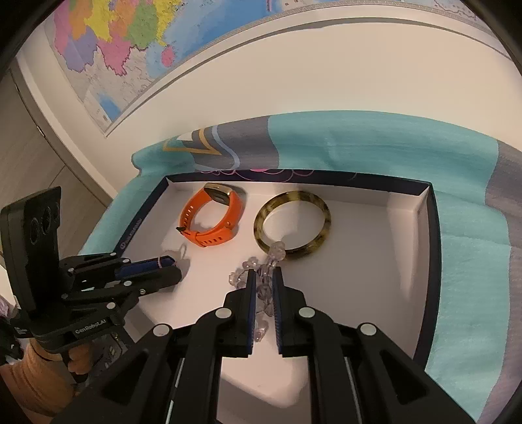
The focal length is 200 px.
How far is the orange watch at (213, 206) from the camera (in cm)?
18.5
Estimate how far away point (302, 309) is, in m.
0.080
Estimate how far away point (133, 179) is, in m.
0.416
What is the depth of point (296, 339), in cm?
6.8
